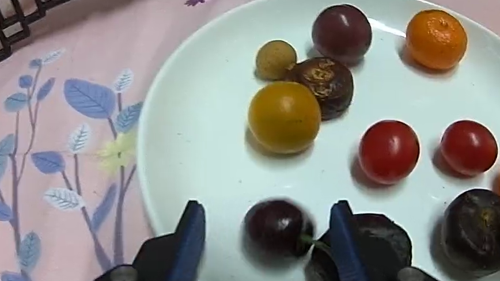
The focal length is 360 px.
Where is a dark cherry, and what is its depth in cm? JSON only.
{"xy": [276, 227], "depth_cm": 13.0}
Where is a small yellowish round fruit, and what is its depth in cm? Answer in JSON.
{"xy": [283, 115], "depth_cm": 16.8}
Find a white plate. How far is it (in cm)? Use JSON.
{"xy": [193, 149], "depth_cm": 18.0}
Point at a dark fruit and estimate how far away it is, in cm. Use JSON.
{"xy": [340, 32], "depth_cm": 21.5}
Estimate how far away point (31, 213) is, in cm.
16.5
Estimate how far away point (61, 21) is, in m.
0.29
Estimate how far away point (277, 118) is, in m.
0.17
